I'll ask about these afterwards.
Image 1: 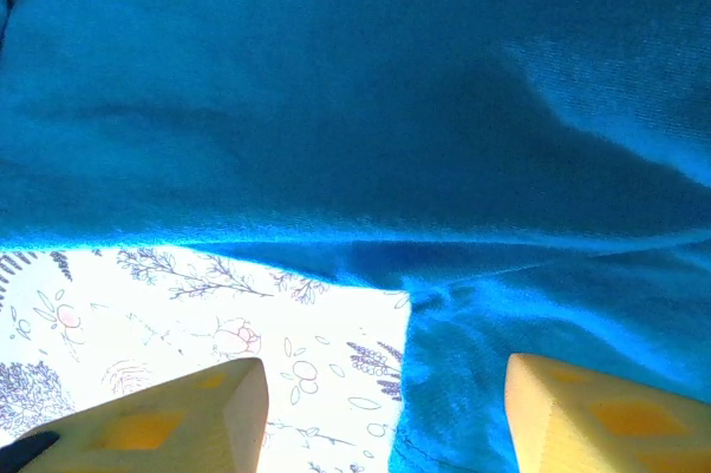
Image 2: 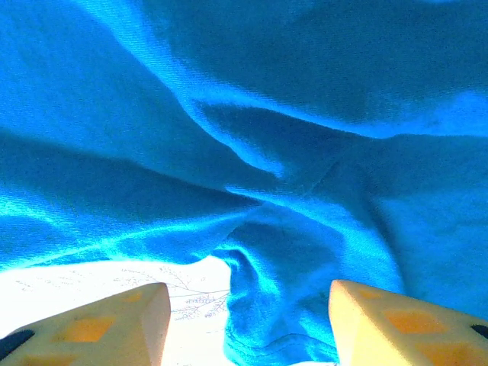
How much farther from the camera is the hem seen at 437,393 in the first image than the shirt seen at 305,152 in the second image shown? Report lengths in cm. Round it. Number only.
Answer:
3
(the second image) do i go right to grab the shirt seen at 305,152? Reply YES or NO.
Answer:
YES
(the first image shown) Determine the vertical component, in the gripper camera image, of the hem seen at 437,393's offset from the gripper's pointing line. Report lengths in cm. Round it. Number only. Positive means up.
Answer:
-4
